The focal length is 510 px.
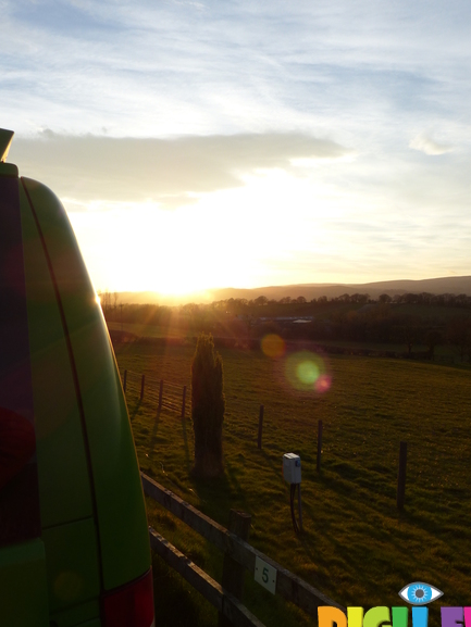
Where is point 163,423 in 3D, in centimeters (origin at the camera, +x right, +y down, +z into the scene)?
(-225, 345, 1596)

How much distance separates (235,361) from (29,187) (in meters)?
38.3

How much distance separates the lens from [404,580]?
6557mm

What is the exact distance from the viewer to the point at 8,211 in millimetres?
1648

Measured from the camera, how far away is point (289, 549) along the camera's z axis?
7.25m

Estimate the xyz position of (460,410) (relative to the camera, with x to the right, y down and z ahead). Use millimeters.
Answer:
(9912, 4272, 22266)

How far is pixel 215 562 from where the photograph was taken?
232 inches

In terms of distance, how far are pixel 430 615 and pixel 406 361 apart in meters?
43.9

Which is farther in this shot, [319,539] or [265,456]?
[265,456]

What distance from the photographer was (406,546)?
25.7ft

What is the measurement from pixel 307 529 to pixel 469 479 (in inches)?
234

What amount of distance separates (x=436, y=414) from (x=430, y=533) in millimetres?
13335

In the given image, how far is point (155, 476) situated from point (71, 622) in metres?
8.99

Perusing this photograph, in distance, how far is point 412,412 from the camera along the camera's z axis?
21.0 m

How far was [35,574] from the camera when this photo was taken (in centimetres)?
145

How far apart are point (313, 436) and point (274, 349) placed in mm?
36364

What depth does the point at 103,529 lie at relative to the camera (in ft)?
5.44

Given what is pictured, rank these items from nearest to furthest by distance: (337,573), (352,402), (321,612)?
(321,612) < (337,573) < (352,402)

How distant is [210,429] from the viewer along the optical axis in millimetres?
10495

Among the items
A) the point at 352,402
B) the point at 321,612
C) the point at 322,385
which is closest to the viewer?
the point at 321,612

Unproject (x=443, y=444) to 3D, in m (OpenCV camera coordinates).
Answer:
(6.39, 4.06, 15.55)

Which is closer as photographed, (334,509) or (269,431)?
(334,509)
